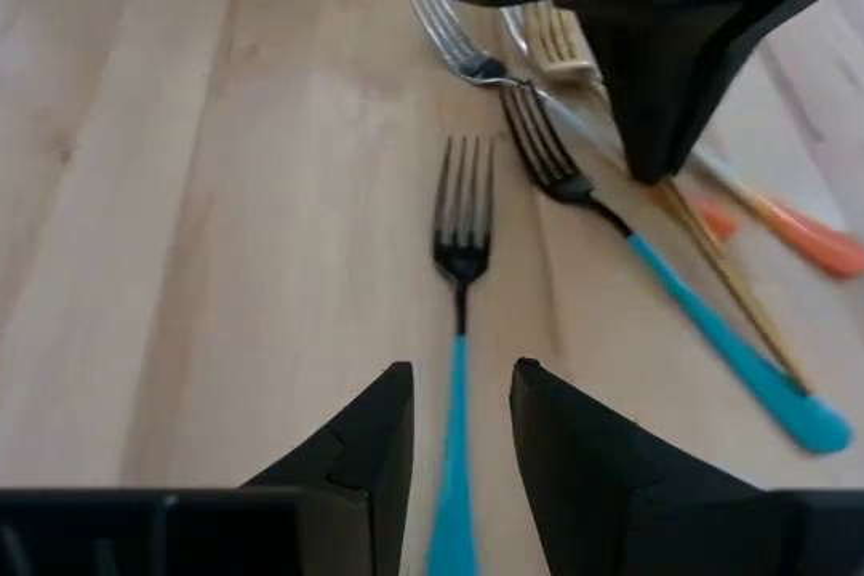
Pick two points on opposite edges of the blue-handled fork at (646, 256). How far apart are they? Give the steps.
True size ≈ 18.2 cm
Edge pixels: (501, 101), (831, 452)
Size in the image = √((831 - 501)² + (452 - 101)²) = 482 px
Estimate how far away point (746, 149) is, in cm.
23.6
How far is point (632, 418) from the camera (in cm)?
16.9
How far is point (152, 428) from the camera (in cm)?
15.5
